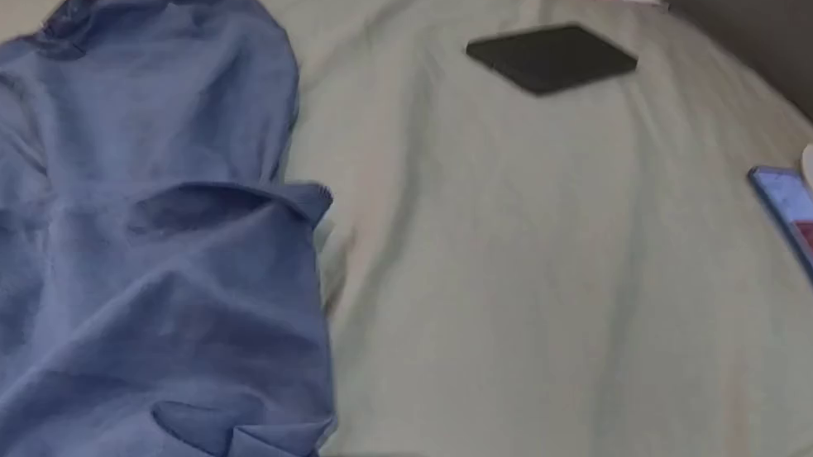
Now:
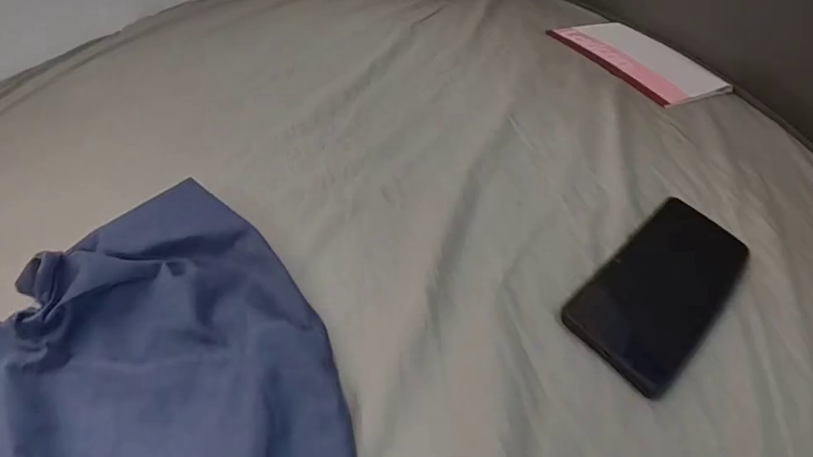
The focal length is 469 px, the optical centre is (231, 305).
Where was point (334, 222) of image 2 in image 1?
out of view
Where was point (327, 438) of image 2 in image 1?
[279, 69]
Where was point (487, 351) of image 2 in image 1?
[404, 52]
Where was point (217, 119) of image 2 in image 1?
out of view
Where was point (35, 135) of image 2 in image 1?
out of view
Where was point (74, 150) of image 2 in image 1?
out of view
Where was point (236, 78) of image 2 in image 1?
out of view
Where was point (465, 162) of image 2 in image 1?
out of view
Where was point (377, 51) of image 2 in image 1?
out of view
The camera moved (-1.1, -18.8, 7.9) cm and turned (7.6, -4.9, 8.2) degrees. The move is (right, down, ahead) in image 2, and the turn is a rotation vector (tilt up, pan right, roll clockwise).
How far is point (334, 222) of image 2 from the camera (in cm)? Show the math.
Match in image 1: out of view, so can't triangulate
Depth by eye ≈ 32.9 cm
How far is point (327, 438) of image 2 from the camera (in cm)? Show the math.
Match in image 1: (279, 69)
Lens distortion: too large to triangulate
Depth by eye ≈ 22.2 cm
